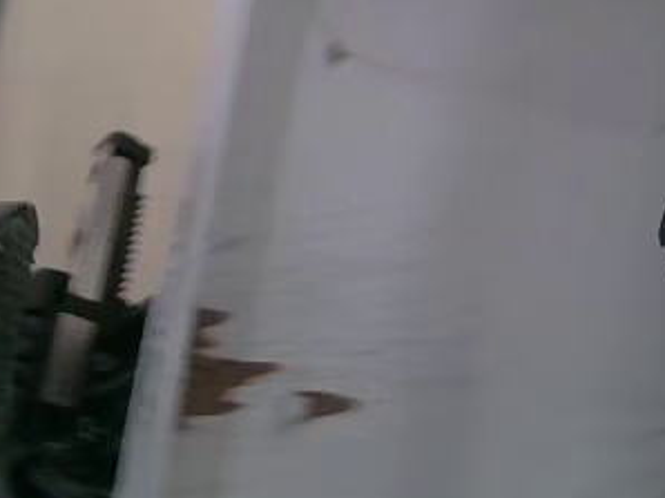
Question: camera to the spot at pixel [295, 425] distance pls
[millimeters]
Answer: It's about 161 mm away.

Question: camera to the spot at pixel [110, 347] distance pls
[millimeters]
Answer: It's about 171 mm away.

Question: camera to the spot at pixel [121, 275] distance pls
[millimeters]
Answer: It's about 185 mm away.

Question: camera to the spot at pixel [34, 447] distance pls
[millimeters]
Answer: It's about 172 mm away.

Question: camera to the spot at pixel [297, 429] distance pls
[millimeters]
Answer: It's about 161 mm away.

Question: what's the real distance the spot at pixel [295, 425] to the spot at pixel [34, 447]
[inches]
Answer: Roughly 2.1 in in a straight line.

